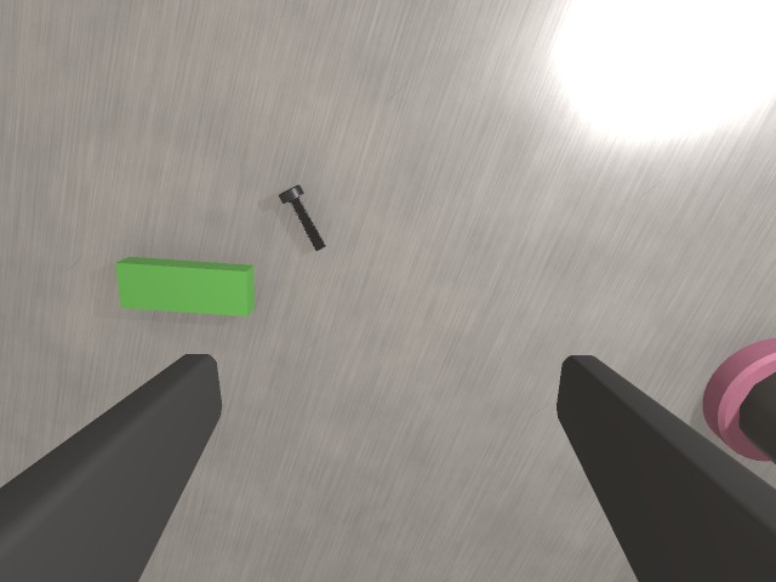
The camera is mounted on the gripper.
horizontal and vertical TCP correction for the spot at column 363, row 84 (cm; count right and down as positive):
(-1.6, -8.3)
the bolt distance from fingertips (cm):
20.9
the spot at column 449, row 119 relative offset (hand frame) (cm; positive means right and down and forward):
(+3.6, -6.3, +21.1)
